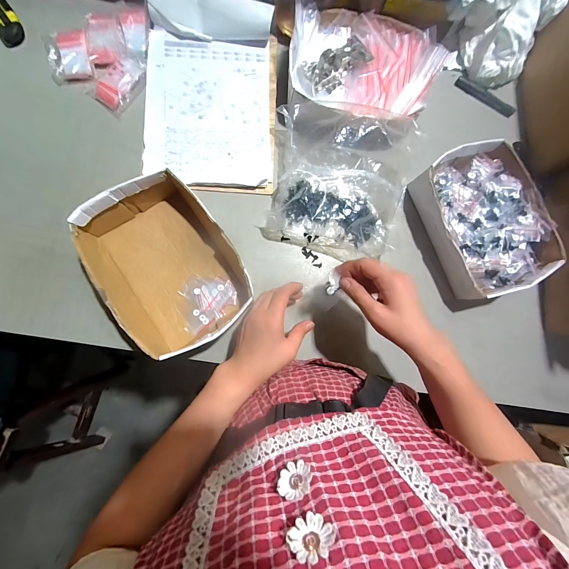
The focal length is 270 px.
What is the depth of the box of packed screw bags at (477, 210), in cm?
47.3
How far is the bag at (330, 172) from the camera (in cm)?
43.4
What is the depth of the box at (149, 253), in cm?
40.3
